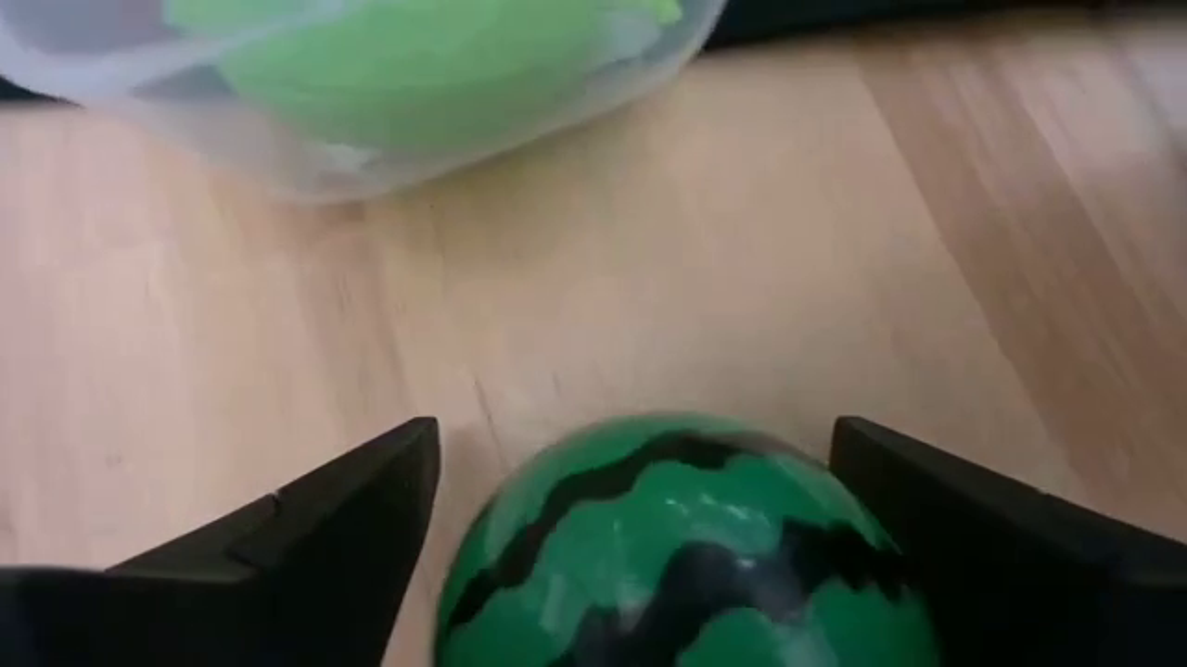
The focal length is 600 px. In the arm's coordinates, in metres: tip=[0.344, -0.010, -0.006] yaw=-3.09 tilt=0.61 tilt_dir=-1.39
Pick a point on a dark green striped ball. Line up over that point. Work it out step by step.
Dark green striped ball: pixel (687, 554)
Spot straight below the gripper: (647, 439)
Offset right in the image ~ 0.003 m
Offset up in the image ~ -0.015 m
Image right, in the arm's axes = (cos(yaw), sin(yaw)) = (cos(-3.09), sin(-3.09)) = (-0.999, -0.052)
Image up, in the arm's axes = (-sin(yaw), cos(yaw)) = (0.052, -0.999)
Move = offset right * image right + offset up * image up = 0.003 * (-0.999, -0.052) + (-0.015) * (0.052, -0.999) = (-0.004, 0.015) m
New position = tip + move = (0.344, -0.010) + (-0.004, 0.015) = (0.340, 0.005) m
Distance to move = sqrt((-0.004)**2 + 0.015**2) = 0.016 m
Lined up before moving (within 0.02 m)? 0.016 < 0.02, so yes
